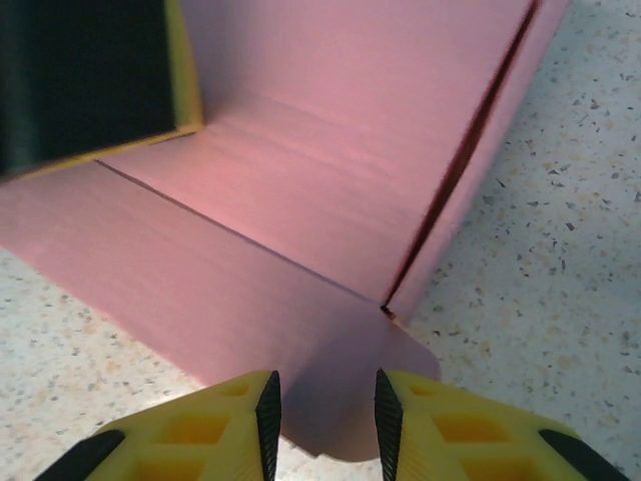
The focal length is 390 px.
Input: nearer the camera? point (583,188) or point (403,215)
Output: point (403,215)
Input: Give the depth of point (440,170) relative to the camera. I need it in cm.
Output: 10.7 centimetres
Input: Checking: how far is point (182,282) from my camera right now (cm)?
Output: 11.5 centimetres
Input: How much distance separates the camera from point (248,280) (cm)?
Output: 11.1 centimetres
